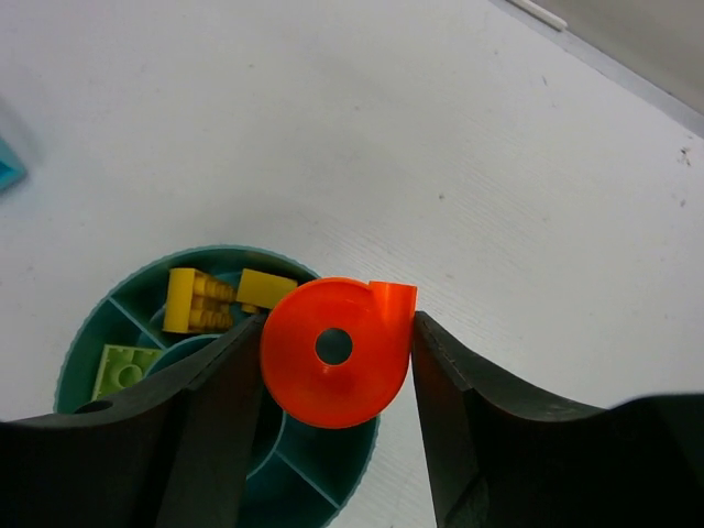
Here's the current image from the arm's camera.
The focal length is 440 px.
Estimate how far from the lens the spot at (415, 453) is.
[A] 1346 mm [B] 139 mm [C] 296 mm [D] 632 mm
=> [C]
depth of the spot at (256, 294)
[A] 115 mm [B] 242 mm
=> [B]
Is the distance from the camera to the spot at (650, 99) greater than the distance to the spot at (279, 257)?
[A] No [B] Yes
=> [B]
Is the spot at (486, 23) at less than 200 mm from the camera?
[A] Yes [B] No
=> [B]
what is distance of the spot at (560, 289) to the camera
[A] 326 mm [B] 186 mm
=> [A]
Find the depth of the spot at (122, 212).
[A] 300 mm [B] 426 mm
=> [A]
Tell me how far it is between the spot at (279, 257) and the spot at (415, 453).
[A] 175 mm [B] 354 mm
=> [A]
